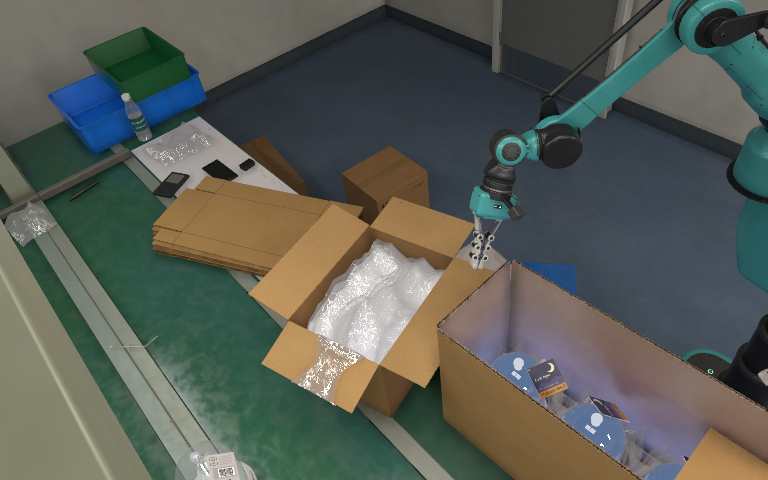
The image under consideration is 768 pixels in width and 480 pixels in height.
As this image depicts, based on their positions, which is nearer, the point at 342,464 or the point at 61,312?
the point at 342,464

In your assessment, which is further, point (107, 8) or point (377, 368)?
point (107, 8)

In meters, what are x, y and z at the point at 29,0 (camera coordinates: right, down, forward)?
(-1.900, -1.284, 3.132)

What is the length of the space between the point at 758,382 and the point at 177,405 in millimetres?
1587

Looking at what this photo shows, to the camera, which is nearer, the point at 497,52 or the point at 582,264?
the point at 582,264

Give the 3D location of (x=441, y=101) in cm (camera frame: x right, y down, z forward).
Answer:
(37.9, -91.4, 385.6)

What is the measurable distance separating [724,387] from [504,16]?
3.16 metres

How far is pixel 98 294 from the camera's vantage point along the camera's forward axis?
192.1 cm

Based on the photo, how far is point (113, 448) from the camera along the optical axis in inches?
4.56

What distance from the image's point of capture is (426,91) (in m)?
3.96

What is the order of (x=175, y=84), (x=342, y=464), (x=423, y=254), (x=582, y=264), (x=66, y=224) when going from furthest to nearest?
(x=582, y=264)
(x=175, y=84)
(x=66, y=224)
(x=423, y=254)
(x=342, y=464)

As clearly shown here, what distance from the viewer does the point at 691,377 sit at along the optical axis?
1.11 metres

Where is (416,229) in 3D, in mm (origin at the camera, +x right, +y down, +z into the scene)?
(91, -29, 1629)

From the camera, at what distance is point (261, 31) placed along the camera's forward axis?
4.14m

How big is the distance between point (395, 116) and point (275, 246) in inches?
81.81

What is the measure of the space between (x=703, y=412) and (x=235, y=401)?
1.14m

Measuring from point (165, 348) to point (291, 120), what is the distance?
2.41 m

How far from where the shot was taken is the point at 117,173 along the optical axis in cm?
241.1

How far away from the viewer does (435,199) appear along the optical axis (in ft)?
10.49

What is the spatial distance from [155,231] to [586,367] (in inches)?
59.36

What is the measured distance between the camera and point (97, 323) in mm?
1834

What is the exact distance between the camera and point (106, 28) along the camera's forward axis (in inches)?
135.99

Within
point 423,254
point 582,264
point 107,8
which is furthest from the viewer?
point 107,8
